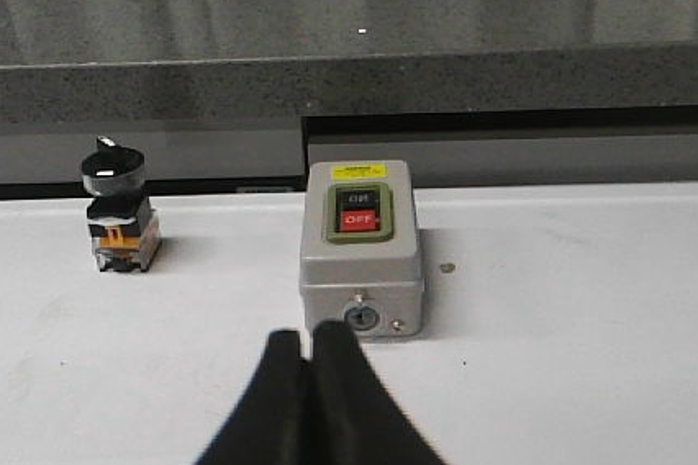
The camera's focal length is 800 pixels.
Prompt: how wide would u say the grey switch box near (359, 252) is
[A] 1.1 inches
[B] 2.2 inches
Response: B

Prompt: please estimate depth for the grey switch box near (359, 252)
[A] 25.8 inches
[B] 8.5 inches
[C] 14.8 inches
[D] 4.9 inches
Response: C

